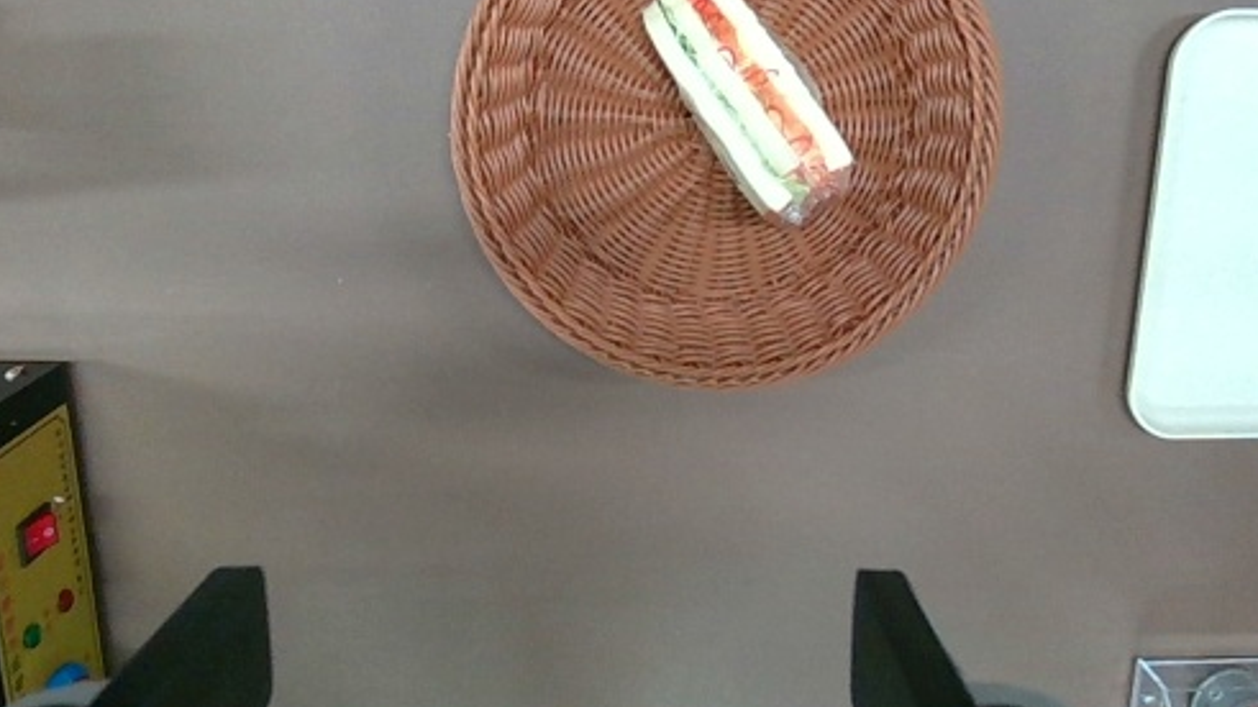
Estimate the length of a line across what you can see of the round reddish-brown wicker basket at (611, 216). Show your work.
True size ≈ 28.9 cm
Opposite edges: (464, 42), (986, 180)
Size in pixels = √((986 − 464)² + (180 − 42)²) = 540 px
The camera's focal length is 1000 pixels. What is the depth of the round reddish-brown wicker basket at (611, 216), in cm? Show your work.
Distance = focal length × true size ÷ size in pixels = 1000 × 28.9 ÷ 540 = 53.5 cm
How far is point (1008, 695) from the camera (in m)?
0.683
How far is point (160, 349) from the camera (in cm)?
61.2
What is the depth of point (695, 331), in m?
0.584
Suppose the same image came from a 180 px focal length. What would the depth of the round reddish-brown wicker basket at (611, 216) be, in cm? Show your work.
Distance = focal length × true size ÷ size in pixels = 180 × 28.9 ÷ 540 = 9.6 cm
